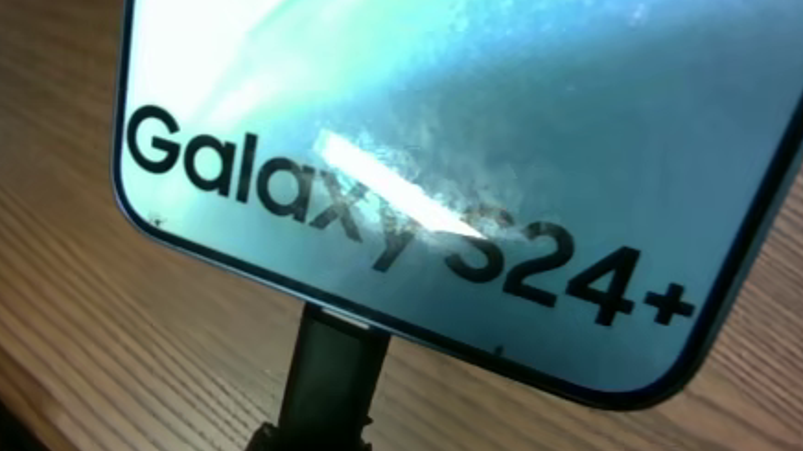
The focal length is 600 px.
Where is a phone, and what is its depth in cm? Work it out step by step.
Location: (470, 115)
Edge pixels: (113, 161), (800, 161)
Apparent size = 800 - 113 = 687 px
Actual size: about 7.8 cm
Depth = focal length * actual size / apparent size = 600 * 7.8 / 687 = 6.8 cm
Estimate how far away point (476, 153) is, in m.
0.06
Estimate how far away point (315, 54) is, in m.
0.07
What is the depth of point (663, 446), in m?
0.21
